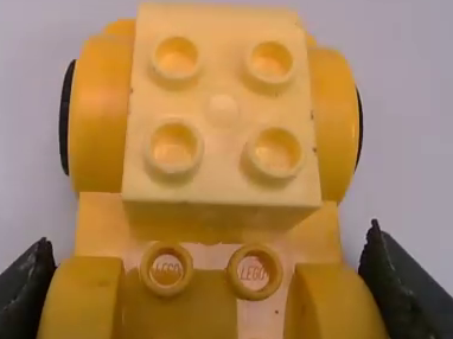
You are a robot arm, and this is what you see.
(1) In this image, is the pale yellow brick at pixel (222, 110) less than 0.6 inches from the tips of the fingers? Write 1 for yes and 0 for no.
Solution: 0
